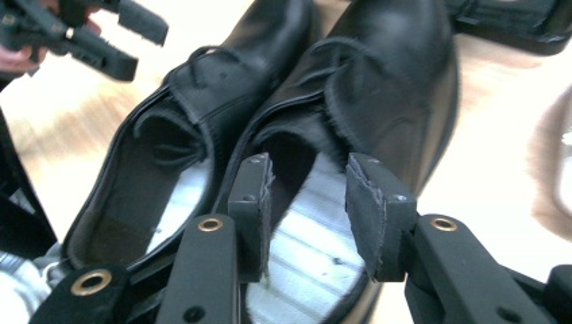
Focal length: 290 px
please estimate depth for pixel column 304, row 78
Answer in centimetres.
around 13.4 cm
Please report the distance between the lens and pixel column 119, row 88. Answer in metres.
around 0.346 m
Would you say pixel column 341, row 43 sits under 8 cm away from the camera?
no
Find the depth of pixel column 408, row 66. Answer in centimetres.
around 15.1 cm
